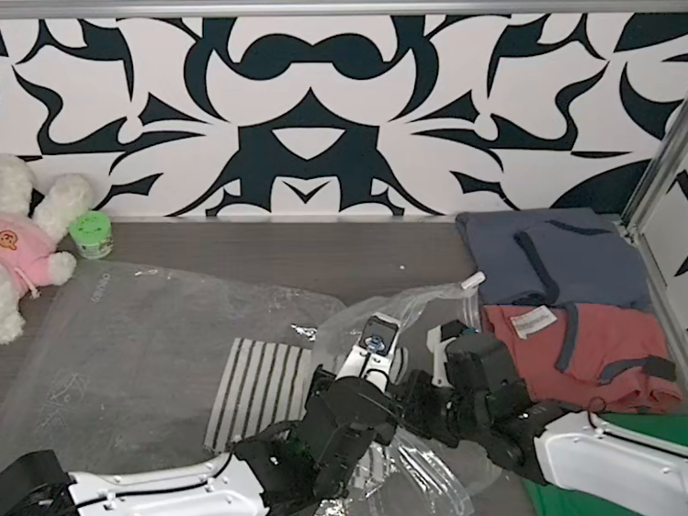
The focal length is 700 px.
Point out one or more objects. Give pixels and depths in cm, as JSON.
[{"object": "blue tank top", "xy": [544, 255], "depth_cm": 114.9}]
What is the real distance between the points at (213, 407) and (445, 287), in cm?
36.4
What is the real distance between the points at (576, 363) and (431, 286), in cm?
26.3
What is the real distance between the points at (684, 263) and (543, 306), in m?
0.273
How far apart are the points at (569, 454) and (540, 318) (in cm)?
46.7
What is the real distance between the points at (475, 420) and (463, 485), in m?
0.071
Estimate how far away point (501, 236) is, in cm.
116.7
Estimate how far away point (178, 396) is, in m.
0.988
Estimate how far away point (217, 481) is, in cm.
57.3
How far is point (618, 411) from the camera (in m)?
0.971
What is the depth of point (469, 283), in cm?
93.7
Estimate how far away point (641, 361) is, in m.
1.019
